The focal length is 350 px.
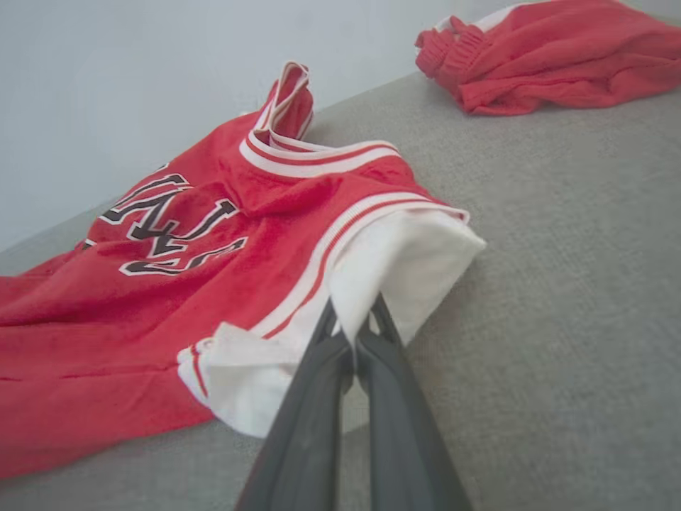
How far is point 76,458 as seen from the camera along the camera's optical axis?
0.169 meters

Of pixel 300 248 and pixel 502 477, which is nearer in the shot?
pixel 502 477

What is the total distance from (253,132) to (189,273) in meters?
0.106

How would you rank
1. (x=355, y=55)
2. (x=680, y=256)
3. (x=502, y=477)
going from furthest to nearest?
(x=355, y=55)
(x=680, y=256)
(x=502, y=477)

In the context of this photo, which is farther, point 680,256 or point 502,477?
point 680,256

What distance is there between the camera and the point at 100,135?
1.940 feet

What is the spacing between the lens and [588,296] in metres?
0.128

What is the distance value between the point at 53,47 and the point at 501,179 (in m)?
0.643

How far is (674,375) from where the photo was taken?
0.101m

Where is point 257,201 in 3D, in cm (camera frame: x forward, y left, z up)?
(22.3, 5.1, 3.3)

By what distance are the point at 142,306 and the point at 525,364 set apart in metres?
0.196

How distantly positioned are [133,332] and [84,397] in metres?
0.038

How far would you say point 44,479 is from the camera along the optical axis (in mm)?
169

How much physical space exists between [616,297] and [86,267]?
0.257 meters

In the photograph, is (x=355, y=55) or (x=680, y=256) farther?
(x=355, y=55)

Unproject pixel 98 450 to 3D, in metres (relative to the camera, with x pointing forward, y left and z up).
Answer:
(0.168, 0.118, -0.095)

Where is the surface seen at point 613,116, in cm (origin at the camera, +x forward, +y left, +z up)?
(19.4, -16.1, 8.3)

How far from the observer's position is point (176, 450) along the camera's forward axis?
152 millimetres

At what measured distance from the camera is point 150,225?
228 mm

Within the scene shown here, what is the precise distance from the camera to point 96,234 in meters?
0.232

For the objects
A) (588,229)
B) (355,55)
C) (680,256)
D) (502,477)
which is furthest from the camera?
(355,55)

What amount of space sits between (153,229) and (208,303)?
0.076 metres

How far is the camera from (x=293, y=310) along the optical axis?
6.56 inches
